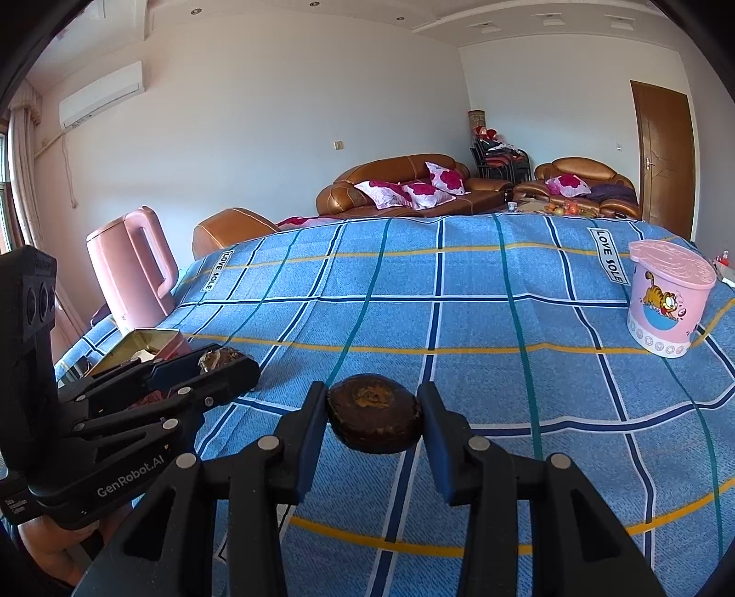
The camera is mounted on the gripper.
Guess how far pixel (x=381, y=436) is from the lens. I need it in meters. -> 0.096
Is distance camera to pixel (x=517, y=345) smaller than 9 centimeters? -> No
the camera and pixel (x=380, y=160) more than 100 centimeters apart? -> Yes
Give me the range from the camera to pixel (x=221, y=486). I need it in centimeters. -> 6.1
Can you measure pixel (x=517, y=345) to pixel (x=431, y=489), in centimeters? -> 14.1
